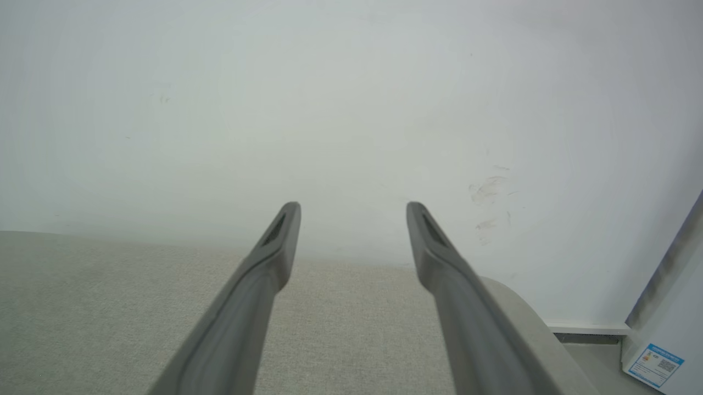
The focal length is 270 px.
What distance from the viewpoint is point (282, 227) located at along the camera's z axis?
91mm

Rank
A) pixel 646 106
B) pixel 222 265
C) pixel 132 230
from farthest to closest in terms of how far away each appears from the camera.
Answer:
1. pixel 132 230
2. pixel 646 106
3. pixel 222 265

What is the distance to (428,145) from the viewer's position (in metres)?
0.588

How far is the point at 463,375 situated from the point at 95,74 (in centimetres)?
81.5

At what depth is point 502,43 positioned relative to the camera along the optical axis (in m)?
0.511

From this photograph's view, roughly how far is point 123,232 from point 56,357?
52.1cm

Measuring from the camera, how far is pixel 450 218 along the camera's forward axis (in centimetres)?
64.6

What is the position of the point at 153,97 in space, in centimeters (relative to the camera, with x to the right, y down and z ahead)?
(-42.3, -21.0, 56.9)

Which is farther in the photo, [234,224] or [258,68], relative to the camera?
[234,224]

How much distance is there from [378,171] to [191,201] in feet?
1.496

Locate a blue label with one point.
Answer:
(653, 364)

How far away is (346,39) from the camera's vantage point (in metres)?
0.519

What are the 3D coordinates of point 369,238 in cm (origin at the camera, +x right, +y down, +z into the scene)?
(5.1, 10.9, 66.9)

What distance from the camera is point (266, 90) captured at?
1.827 feet

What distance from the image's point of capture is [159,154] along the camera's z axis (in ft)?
2.009

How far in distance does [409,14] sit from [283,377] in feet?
1.985

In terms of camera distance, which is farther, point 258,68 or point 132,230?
point 132,230

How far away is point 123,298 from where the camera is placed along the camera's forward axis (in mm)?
348
